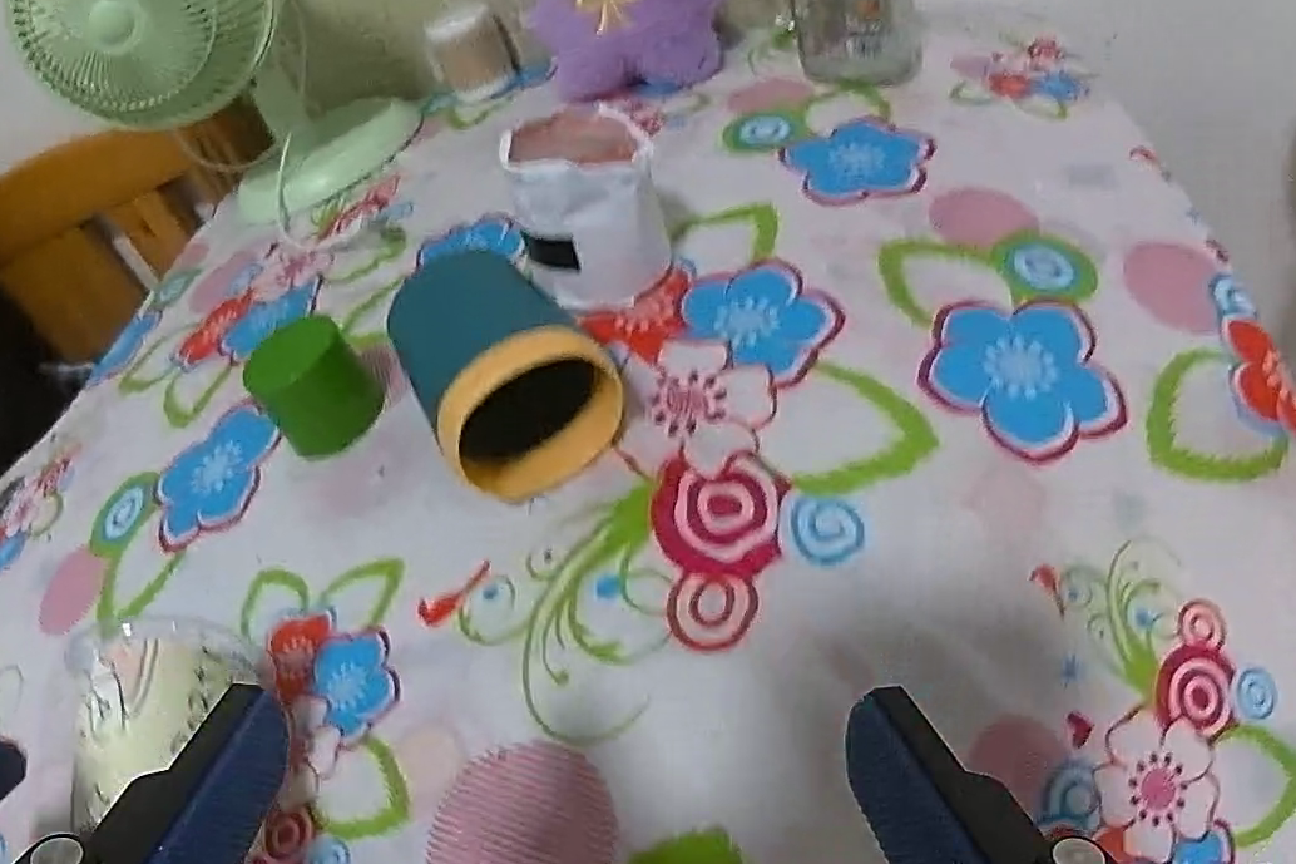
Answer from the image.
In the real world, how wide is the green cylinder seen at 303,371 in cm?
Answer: Approximately 4.6 cm.
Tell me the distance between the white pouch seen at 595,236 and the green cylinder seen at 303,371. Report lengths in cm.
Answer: Approximately 13.5 cm.
